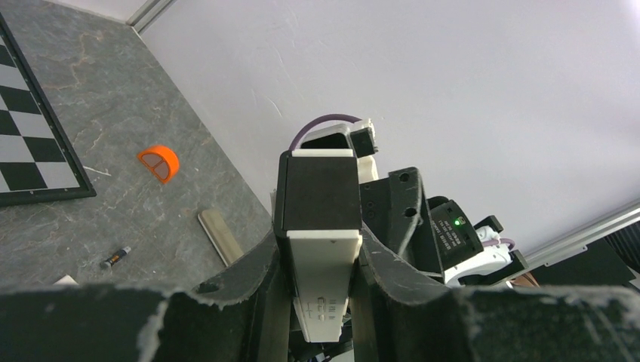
**Question:** Of point (7, 228) and point (515, 200), which one is farther from the camera?
**Answer:** point (515, 200)

**Question:** How much distance separates the camera from point (487, 274)? [cm]
**Answer:** 50.4

**Question:** How far off is point (518, 72) from whoever took this picture? [cm]
**Answer:** 70.8

**Question:** Give me the direct distance from point (487, 274) to point (358, 17). [cm]
**Answer:** 58.6

**Question:** Which sits further from the lens, point (35, 44) or point (532, 51)?
**Answer:** point (532, 51)

**Question:** At what distance from the camera does point (358, 17) appear? [cm]
**Answer:** 72.7

**Question:** Estimate the distance that separates point (35, 44) and point (515, 200). [cm]
**Answer:** 97.5

